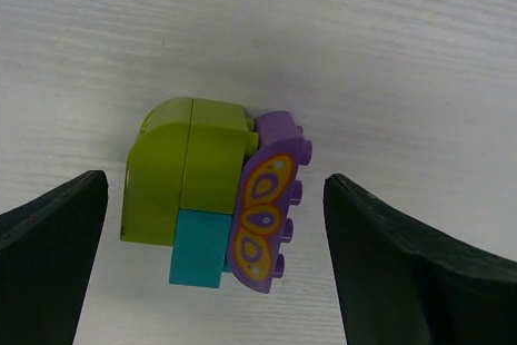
- In Hebrew reading order, which of the teal-blue brick at (201, 230) or the purple curved lego at (280, 136) would be read first? Format: JSON
- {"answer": "the purple curved lego"}
- Reading the photo row by row from the bottom, which of the teal-blue brick at (201, 230) or the purple curved lego at (280, 136) would you reach first? Format: JSON
- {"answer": "the teal-blue brick"}
- Counting the purple curved lego at (280, 136) and the teal-blue brick at (201, 230), how many lie further right in the image than the teal-blue brick at (201, 230): none or one? Format: JSON
- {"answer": "one"}
